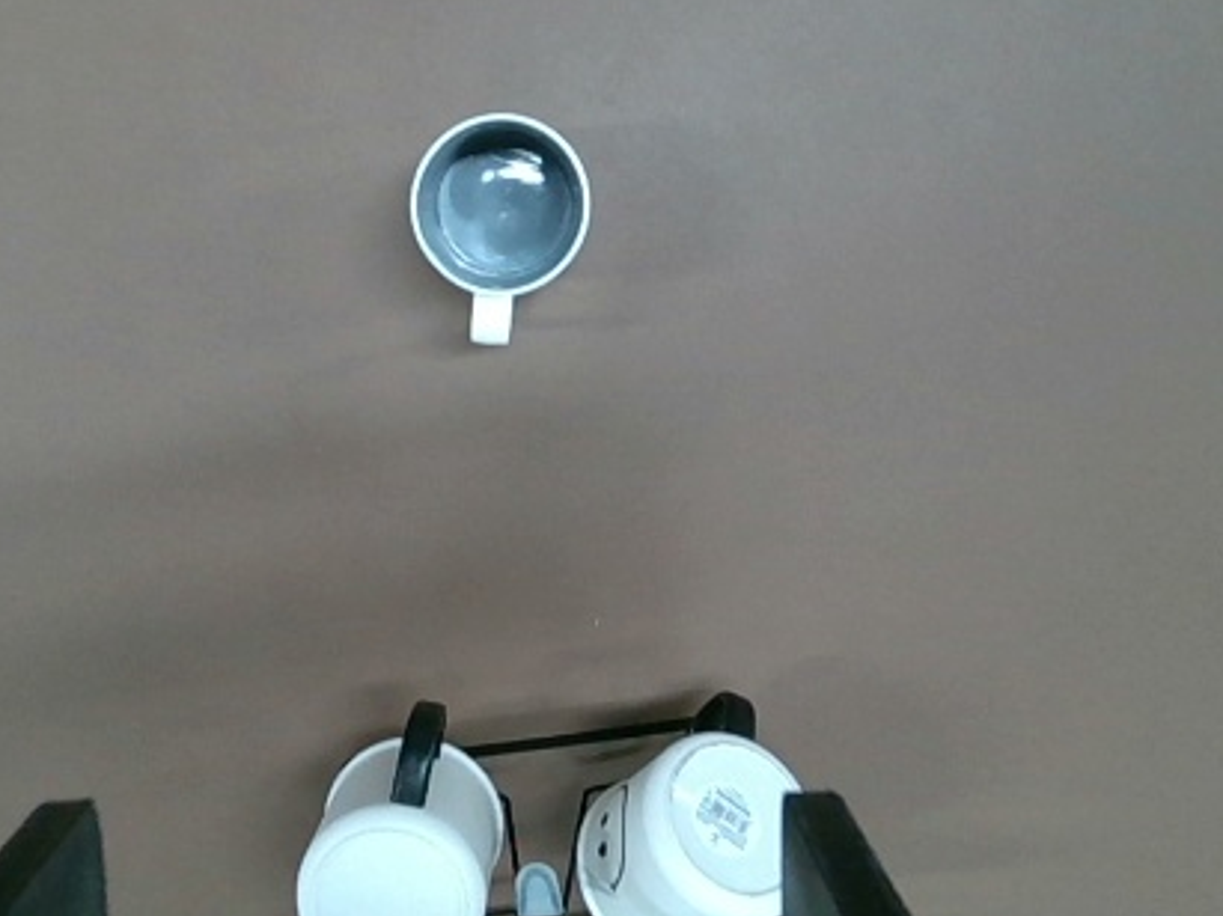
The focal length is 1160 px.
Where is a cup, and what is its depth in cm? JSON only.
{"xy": [501, 197], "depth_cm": 57.9}
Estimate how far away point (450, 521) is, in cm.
63.8
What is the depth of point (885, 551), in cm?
63.2
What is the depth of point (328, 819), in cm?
54.5
